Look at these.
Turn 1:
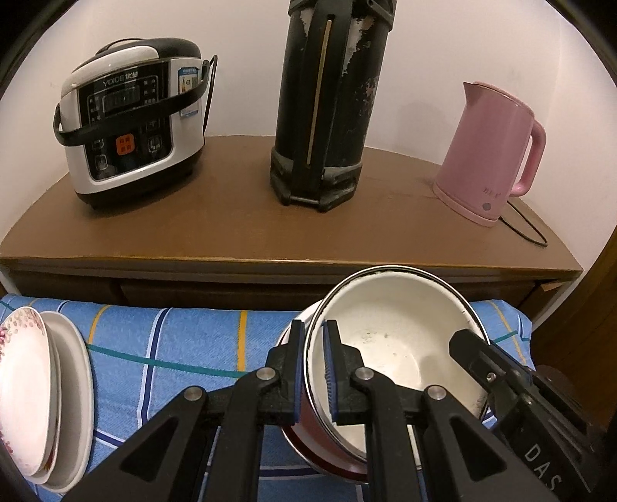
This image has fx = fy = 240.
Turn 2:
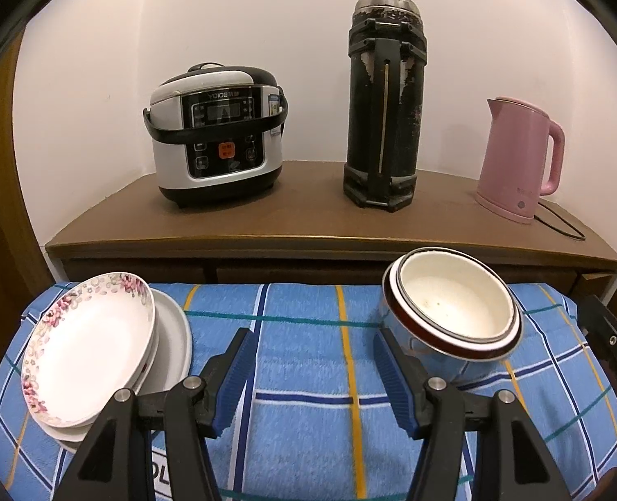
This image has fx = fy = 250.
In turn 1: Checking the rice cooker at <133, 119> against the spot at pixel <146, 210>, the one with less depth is the rice cooker at <133, 119>.
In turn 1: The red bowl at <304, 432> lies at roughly 9.0 centimeters from the camera.
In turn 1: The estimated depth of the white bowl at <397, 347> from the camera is 14.4 centimeters.
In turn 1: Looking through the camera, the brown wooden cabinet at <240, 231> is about 21.5 centimeters away.
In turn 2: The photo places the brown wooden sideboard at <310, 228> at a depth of 28.6 centimeters.
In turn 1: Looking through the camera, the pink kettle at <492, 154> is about 25.2 centimeters away.
